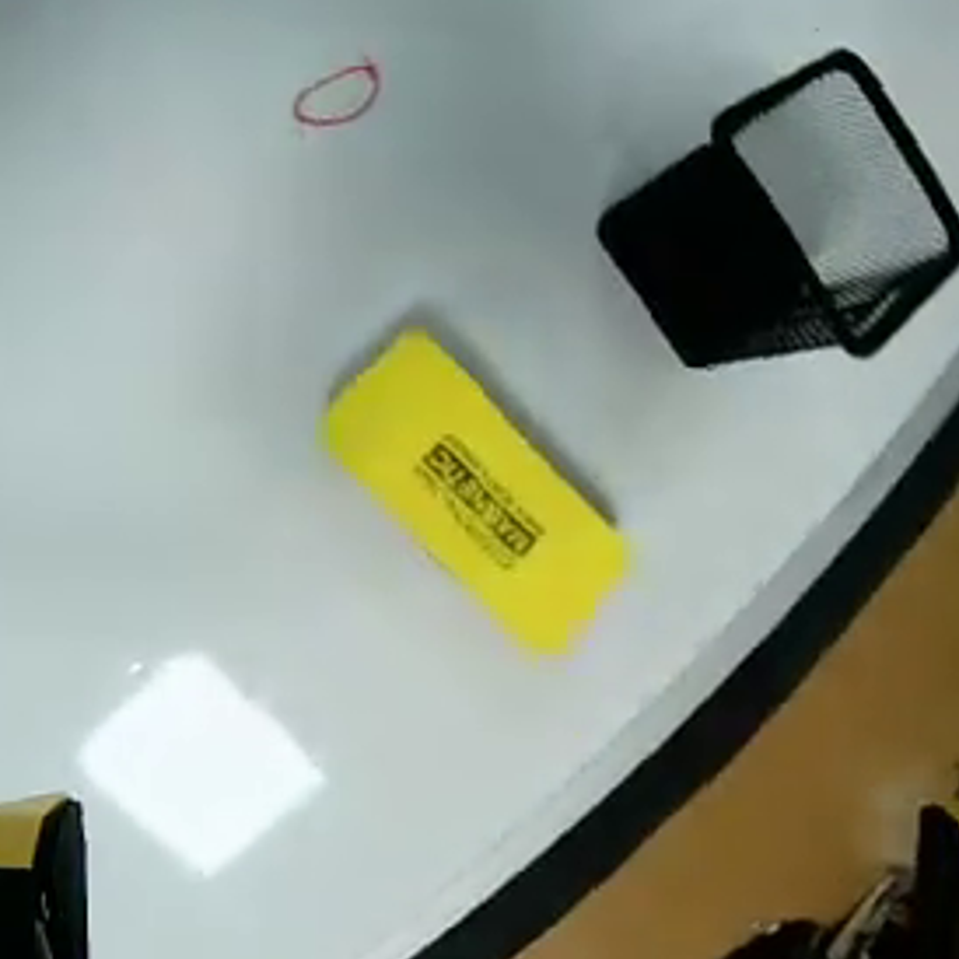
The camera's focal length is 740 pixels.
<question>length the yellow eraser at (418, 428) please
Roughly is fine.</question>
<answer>11 cm.</answer>
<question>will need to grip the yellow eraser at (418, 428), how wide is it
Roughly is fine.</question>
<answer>5 cm.</answer>
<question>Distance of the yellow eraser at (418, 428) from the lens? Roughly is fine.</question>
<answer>23 cm.</answer>
